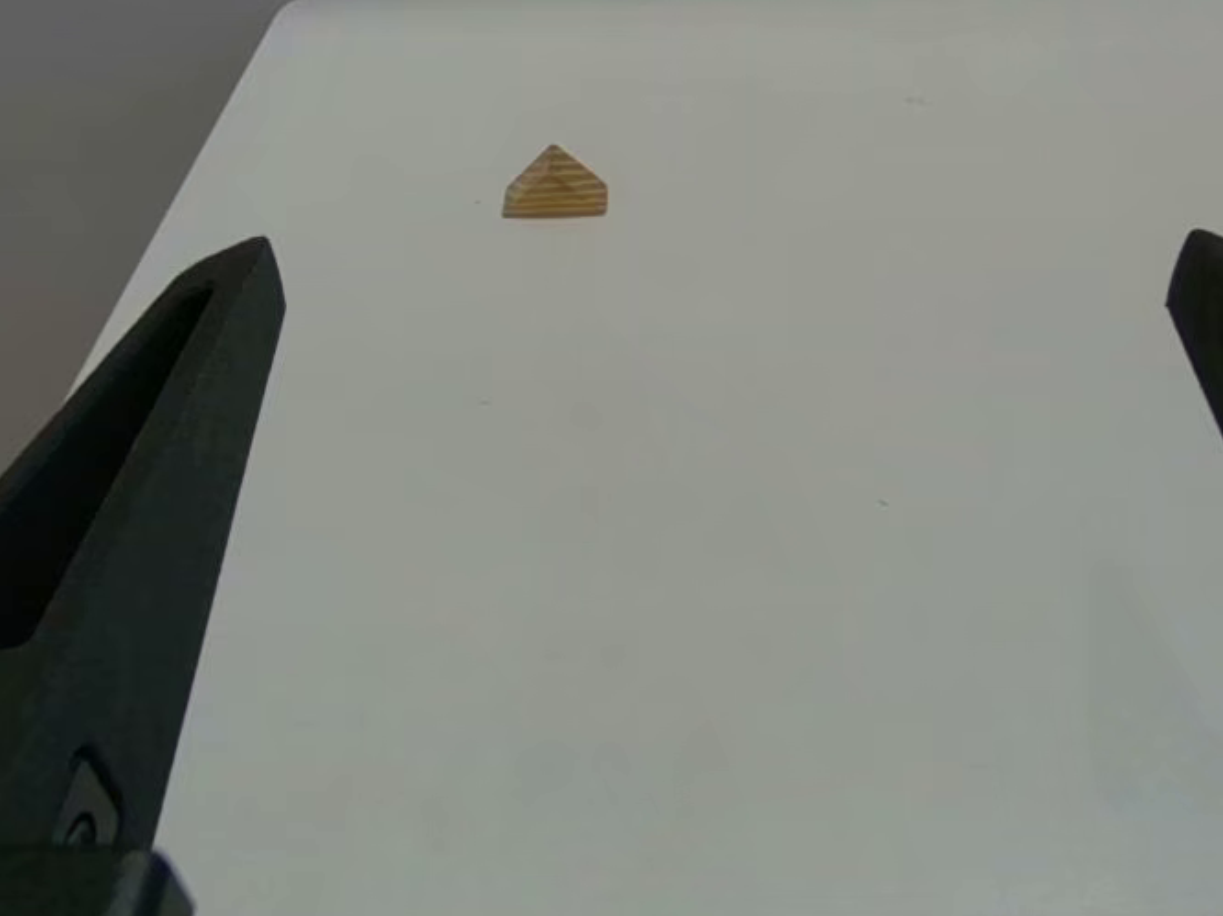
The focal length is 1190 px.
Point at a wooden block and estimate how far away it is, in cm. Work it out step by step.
Pixel: (553, 193)
Edge pixels: (511, 181), (603, 181)
Span in pixels = 603 - 511 = 92 px
Real span ≈ 4.3 cm
Distance from the camera = focal length * real span / span in pixels = 1190 * 4.3 / 92 = 55.6 cm
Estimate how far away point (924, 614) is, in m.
0.379
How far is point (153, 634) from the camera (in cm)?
8.5
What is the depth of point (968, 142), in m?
0.586
